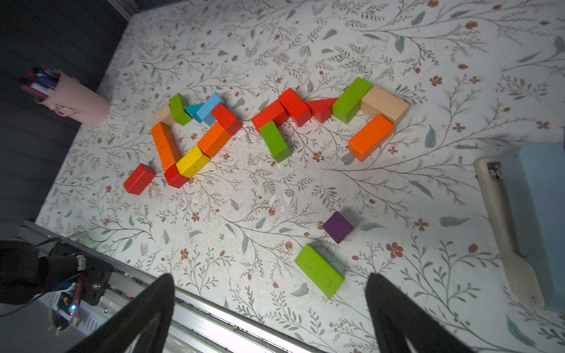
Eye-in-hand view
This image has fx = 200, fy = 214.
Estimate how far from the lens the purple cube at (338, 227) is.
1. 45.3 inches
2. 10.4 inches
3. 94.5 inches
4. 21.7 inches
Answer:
2. 10.4 inches
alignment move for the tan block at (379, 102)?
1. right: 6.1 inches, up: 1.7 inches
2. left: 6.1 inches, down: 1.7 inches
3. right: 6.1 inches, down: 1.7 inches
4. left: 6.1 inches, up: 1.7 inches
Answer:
1. right: 6.1 inches, up: 1.7 inches
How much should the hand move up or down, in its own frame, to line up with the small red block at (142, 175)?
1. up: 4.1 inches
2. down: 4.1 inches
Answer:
2. down: 4.1 inches
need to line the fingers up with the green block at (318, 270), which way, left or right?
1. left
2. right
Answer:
2. right
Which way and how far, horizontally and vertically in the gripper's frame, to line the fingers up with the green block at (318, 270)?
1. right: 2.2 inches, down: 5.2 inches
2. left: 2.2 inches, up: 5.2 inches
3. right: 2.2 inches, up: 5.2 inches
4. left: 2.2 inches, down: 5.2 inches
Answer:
1. right: 2.2 inches, down: 5.2 inches
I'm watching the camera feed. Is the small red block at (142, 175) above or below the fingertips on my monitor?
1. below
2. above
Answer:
2. above
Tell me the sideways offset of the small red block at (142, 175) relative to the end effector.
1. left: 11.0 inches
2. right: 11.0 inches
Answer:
1. left: 11.0 inches
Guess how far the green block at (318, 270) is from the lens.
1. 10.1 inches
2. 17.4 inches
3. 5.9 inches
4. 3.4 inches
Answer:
1. 10.1 inches
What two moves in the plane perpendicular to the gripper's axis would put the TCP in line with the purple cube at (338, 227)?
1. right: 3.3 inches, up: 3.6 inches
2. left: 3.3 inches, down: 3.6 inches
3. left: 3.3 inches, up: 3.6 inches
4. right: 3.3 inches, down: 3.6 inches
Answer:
4. right: 3.3 inches, down: 3.6 inches
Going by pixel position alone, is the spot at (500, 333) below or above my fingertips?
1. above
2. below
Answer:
2. below
